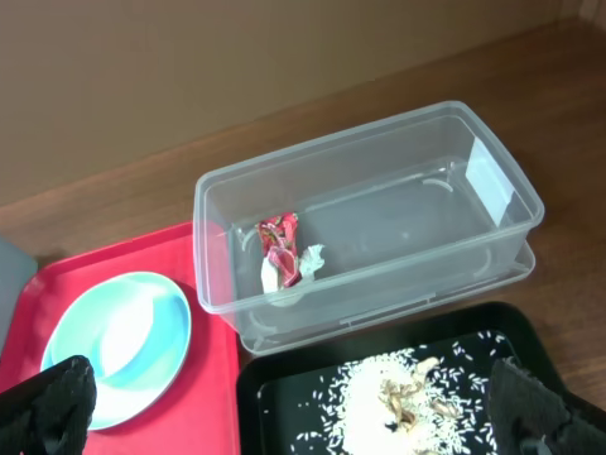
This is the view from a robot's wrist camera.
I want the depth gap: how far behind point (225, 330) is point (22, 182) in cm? 21.6
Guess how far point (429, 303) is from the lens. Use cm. 42.6
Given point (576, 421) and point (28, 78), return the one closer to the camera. point (576, 421)
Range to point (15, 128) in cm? 60.0
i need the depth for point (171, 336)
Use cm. 45.6
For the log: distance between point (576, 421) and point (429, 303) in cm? 37.1
